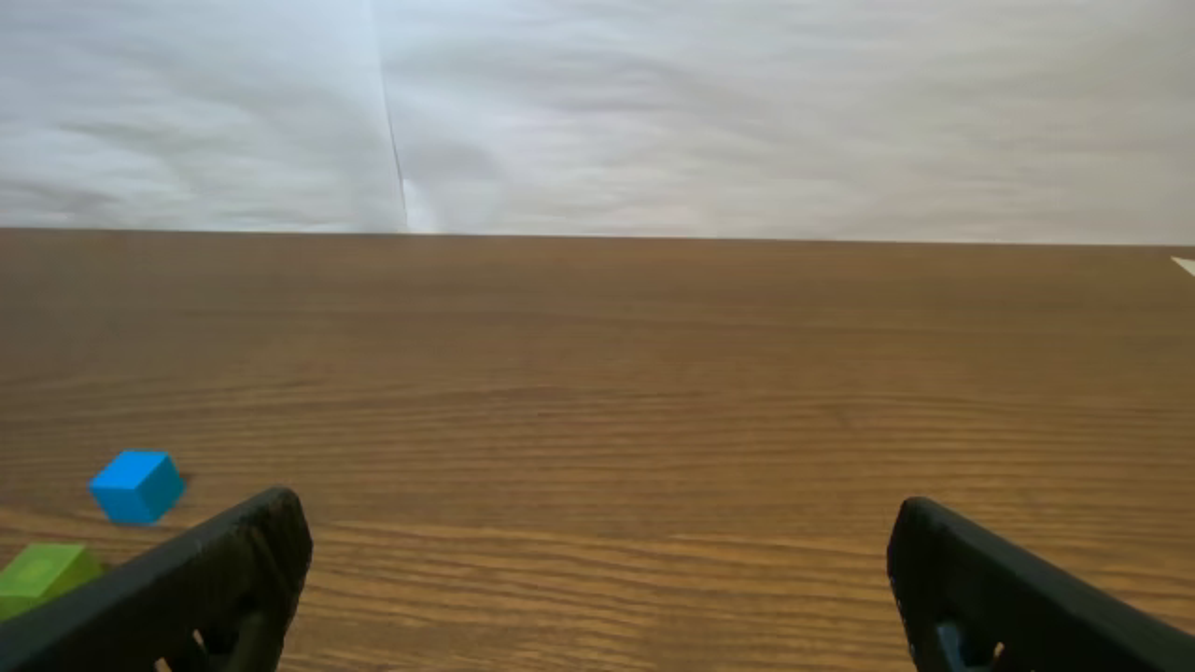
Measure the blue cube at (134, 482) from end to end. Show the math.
Real size ≈ 3.9 cm
Endpoints: (114, 460), (163, 514)
Size in the image = sqrt((163 - 114)^2 + (514 - 460)^2) = 73 px
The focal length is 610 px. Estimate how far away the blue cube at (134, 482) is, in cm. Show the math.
Distance = focal length * real size / size in the image = 610 * 3.9 / 73 = 32.6 cm
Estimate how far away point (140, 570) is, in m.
0.072
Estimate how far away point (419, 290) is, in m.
0.542
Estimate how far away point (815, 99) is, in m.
0.549
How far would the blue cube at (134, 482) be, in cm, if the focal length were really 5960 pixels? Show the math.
Distance = focal length * real size / size in the image = 5960 * 3.9 / 73 = 318.4 cm
